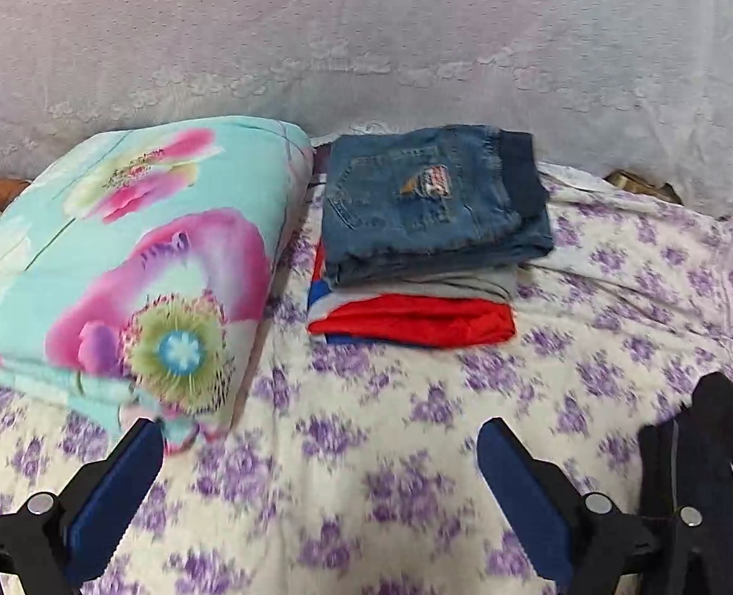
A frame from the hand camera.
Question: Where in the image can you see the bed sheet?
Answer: (385, 532)

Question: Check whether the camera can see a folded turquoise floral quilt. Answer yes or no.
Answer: Yes.

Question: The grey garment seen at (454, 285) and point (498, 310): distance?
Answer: Approx. 0.06 meters.

